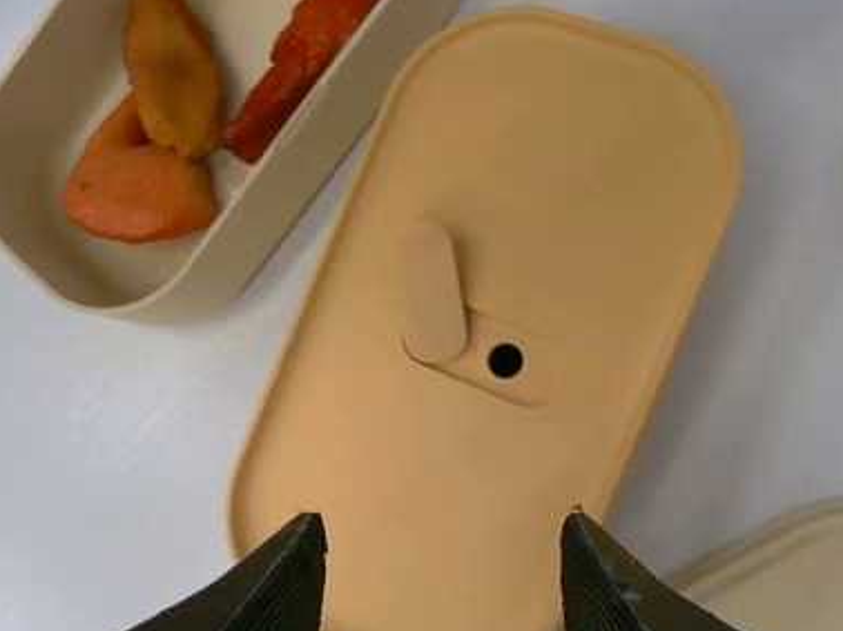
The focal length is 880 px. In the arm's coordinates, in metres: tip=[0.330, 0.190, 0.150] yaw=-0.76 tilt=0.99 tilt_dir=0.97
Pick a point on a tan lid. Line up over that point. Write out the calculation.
Tan lid: at (493, 340)
Going straight down, the gripper lands at: (516, 519)
Error right in the image ≈ -0.007 m
Error up in the image ≈ 0.049 m
Image right, in the arm's axes = (cos(yaw), sin(yaw)) = (cos(-0.76), sin(-0.76)) = (0.725, -0.689)
Image up, in the arm's axes = (-sin(yaw), cos(yaw)) = (0.689, 0.725)
Move = error right * image right + error up * image up = -0.007 * (0.725, -0.689) + 0.049 * (0.689, 0.725) = (0.029, 0.040) m
New position = tip + move = (0.330, 0.190) + (0.029, 0.040) = (0.359, 0.230) m
Length of the move = sqrt(0.029^2 + 0.040^2) = 0.049 m
Lined up already (within 0.02 m)? 0.049 >= 0.02, so no
